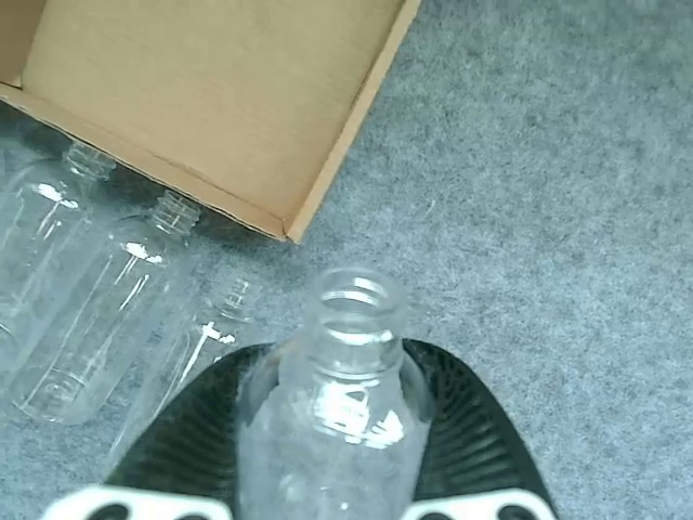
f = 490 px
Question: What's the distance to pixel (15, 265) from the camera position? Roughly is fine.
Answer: About 24 centimetres from the camera.

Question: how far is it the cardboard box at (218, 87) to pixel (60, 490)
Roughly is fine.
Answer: 22 centimetres or so.

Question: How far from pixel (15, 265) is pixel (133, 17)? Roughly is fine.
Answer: It comes to 13 centimetres.

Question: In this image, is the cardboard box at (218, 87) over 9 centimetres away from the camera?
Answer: yes

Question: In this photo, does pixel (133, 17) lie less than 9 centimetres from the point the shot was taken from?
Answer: no

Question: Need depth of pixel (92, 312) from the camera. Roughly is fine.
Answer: Around 24 centimetres.

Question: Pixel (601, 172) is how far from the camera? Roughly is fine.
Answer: The camera is 24 centimetres from pixel (601, 172).

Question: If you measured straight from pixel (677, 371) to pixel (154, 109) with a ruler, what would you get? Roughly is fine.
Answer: roughly 30 centimetres

